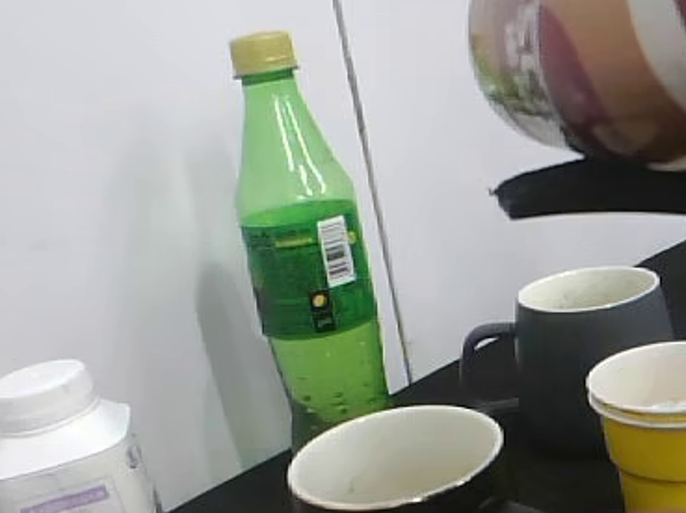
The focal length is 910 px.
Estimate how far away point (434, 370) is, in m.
0.656
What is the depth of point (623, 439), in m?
0.359
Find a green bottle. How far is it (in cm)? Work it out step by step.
Location: (300, 248)
Opposite edges: (243, 248), (360, 223)
Span in pixels = √((360 − 243)² + (248 − 223)²) = 120 px
Physical span ≈ 5.9 cm
Distance = focal length × physical span / span in pixels = 910 × 5.9 / 120 = 44.7 cm
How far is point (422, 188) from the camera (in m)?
0.630
